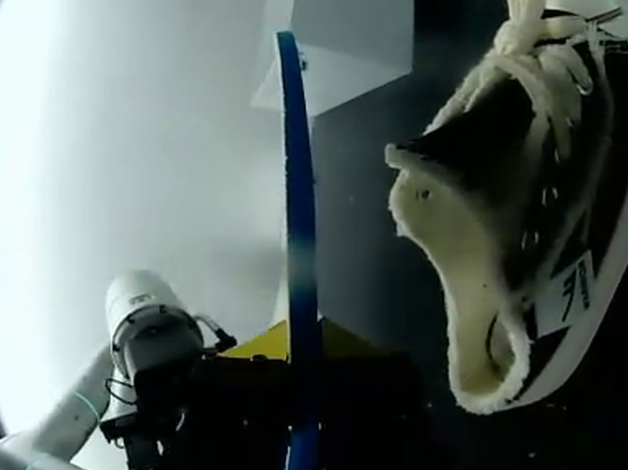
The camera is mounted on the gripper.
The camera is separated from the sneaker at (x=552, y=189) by 10.4 cm.
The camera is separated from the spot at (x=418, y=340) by 31.1 cm.
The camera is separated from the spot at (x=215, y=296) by 157.3 cm.
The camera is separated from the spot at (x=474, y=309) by 18.6 cm.
